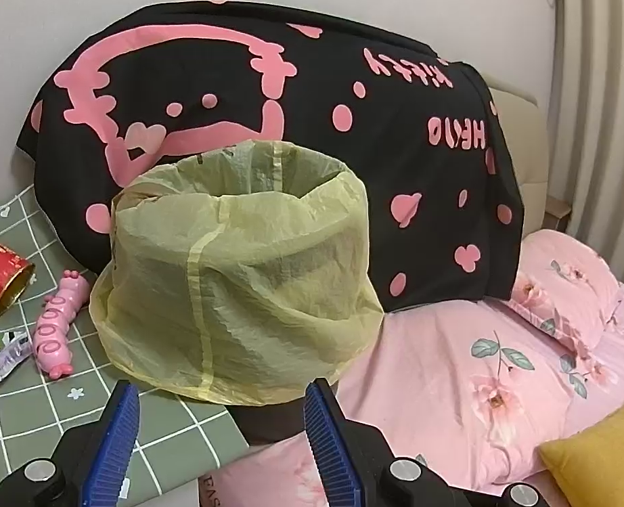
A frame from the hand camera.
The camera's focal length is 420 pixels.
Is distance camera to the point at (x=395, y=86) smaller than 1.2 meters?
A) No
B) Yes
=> B
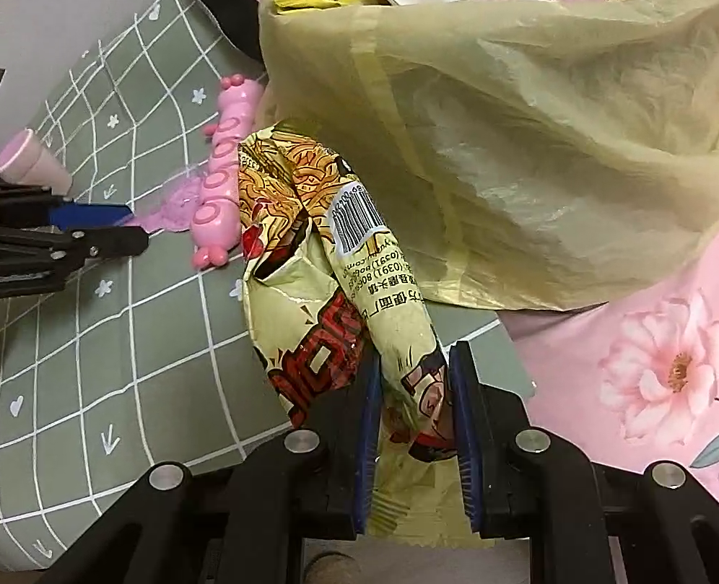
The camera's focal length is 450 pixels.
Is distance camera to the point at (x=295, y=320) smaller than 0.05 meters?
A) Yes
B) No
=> B
